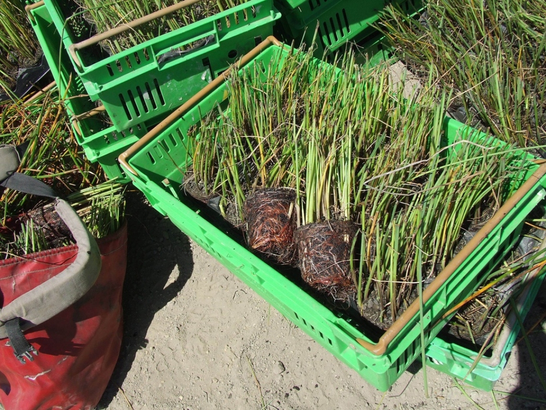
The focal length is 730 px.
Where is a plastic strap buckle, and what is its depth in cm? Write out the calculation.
Position in the image: (19, 342)
Opposite edges: (8, 320), (28, 360)
Size in pixels = √((28 - 8)² + (360 - 320)²) = 45 px
True size ≈ 5.5 cm
Distance from the camera = focal length × true size / size in pixels = 730 × 5.5 / 45 = 89.2 cm
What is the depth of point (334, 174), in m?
0.916
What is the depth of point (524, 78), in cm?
99.0
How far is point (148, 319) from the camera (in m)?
1.115
